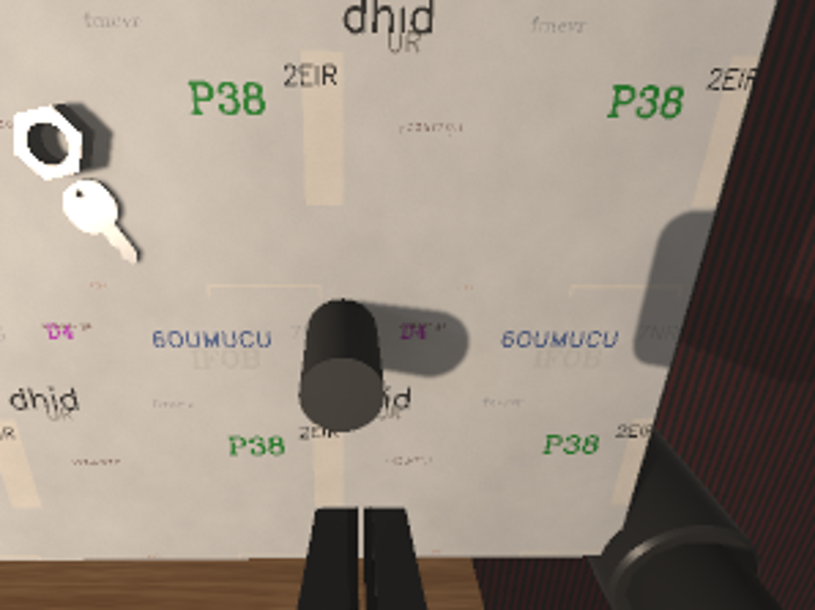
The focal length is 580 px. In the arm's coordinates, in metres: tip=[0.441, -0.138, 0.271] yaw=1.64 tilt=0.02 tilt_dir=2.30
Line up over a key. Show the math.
Key: at (97, 214)
Going straight down, the gripper lands at: (350, 242)
Offset right in the image ≈ -0.112 m
Offset up in the image ≈ 0.015 m
Image right, in the arm's axes = (cos(yaw), sin(yaw)) = (cos(1.64), sin(1.64)) = (-0.069, 0.998)
Image up, in the arm's axes = (-sin(yaw), cos(yaw)) = (-0.998, -0.069)
Move = offset right · image right + offset up · image up = -0.112 · (-0.069, 0.998) + 0.015 · (-0.998, -0.069) = (-0.007, -0.113) m
Goal = tip + move = (0.441, -0.138) + (-0.007, -0.113) = (0.434, -0.251) m
Length of the move = √((-0.007)² + (-0.113)²) = 0.113 m
Lined up already (within 0.02 m)? 0.113 ≥ 0.02, so no
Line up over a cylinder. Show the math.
Cylinder: at (343, 367)
Going straight down, the gripper lands at: (350, 242)
Offset right in the image ≈ -0.003 m
Offset up in the image ≈ -0.032 m
Image right, in the arm's axes = (cos(yaw), sin(yaw)) = (cos(1.64), sin(1.64)) = (-0.069, 0.998)
Image up, in the arm's axes = (-sin(yaw), cos(yaw)) = (-0.998, -0.069)
Move = offset right · image right + offset up · image up = -0.003 · (-0.069, 0.998) + (-0.032) · (-0.998, -0.069) = (0.032, -0.001) m
Goal = tip + move = (0.441, -0.138) + (0.032, -0.001) = (0.473, -0.139) m
Length of the move = √(0.032² + (-0.001)²) = 0.032 m
Lined up already (within 0.02 m)? 0.032 ≥ 0.02, so no
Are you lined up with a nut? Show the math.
Nut: at (36, 149)
Going straight down, the gripper lands at: (350, 242)
Offset right in the image ≈ -0.129 m
Offset up in the image ≈ 0.044 m
Image right, in the arm's axes = (cos(yaw), sin(yaw)) = (cos(1.64), sin(1.64)) = (-0.069, 0.998)
Image up, in the arm's axes = (-sin(yaw), cos(yaw)) = (-0.998, -0.069)
Move = offset right · image right + offset up · image up = -0.129 · (-0.069, 0.998) + 0.044 · (-0.998, -0.069) = (-0.035, -0.132) m
Goal = tip + move = (0.441, -0.138) + (-0.035, -0.132) = (0.406, -0.270) m
Length of the move = √((-0.035)² + (-0.132)²) = 0.137 m
Lined up (within 0.02 m)? 0.137 ≥ 0.02, so no
